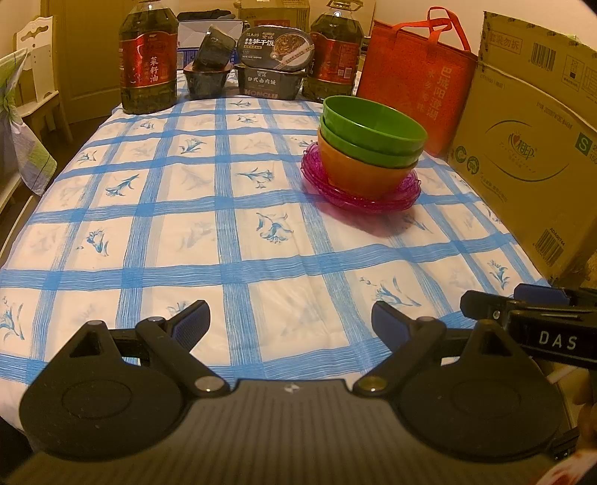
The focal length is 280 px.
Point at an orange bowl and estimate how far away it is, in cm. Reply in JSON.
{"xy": [361, 179], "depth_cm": 33.7}
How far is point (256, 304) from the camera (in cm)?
26.6
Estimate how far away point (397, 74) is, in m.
0.593
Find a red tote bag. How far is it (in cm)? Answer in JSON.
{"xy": [415, 74], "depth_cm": 54.7}
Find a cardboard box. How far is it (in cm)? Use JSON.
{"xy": [258, 12], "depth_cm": 121.6}
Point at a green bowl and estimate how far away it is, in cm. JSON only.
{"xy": [386, 123], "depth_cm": 39.0}
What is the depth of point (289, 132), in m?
0.550
